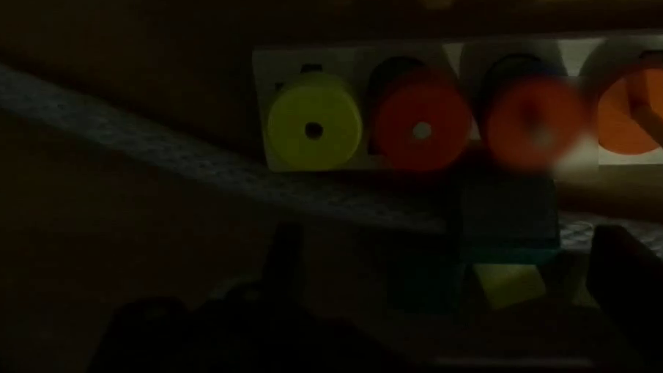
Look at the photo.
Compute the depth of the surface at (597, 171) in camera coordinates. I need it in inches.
9.2 in

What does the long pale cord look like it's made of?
Braided fibre

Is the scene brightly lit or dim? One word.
Dim

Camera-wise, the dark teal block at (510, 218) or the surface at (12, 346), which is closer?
the dark teal block at (510, 218)

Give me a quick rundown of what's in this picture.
A dark view of a pale board holding a yellow round piece and several orange-red ones, with a braided rope running past it and some teal and yellow blocks nearby.

